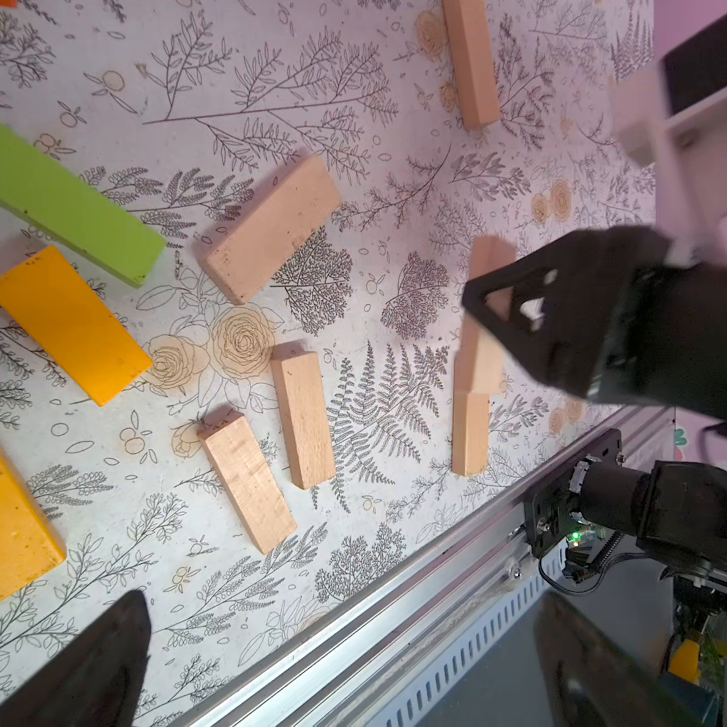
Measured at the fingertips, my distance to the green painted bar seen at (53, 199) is eighteen centimetres.
